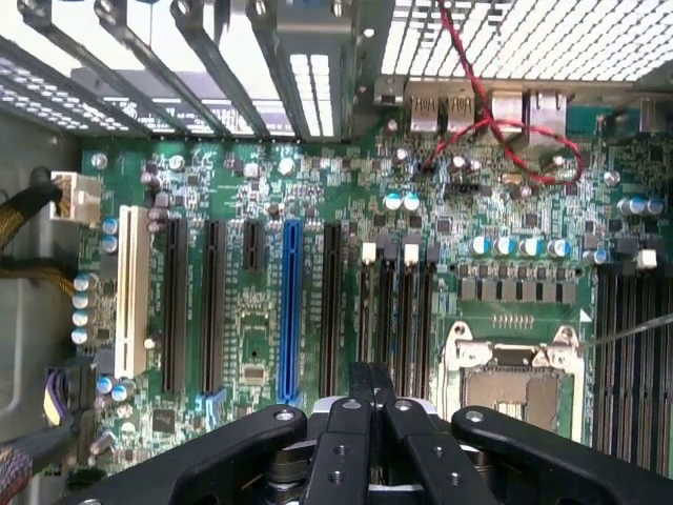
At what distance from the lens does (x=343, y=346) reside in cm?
21.8

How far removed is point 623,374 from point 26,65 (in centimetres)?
29.2

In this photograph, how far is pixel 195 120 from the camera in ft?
0.64

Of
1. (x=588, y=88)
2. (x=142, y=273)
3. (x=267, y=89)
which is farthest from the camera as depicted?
(x=142, y=273)

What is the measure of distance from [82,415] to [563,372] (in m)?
0.24

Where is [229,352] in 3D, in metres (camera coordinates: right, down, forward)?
(-0.056, 0.051, 0.220)

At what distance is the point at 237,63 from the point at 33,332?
165mm

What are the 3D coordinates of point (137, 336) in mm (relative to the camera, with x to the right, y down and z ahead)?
(-100, 40, 208)

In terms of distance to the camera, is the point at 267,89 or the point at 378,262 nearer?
the point at 267,89

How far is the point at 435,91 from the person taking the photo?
0.629 ft

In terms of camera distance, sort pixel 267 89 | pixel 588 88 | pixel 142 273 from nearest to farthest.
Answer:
1. pixel 267 89
2. pixel 588 88
3. pixel 142 273

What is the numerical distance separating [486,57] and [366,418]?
0.14 metres

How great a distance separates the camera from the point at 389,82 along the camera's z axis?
0.18m

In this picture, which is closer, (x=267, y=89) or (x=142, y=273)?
(x=267, y=89)

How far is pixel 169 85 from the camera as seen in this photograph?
150 mm

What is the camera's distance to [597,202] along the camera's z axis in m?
0.22

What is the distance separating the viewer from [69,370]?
197 mm

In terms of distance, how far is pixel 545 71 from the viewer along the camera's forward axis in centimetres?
17.2

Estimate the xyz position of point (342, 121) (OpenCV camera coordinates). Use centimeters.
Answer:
(0.3, -6.1, 18.6)

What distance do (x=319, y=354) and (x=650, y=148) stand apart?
206 mm

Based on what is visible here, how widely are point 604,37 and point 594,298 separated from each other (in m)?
0.13

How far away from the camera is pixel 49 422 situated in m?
0.18

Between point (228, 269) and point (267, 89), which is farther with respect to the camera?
point (228, 269)
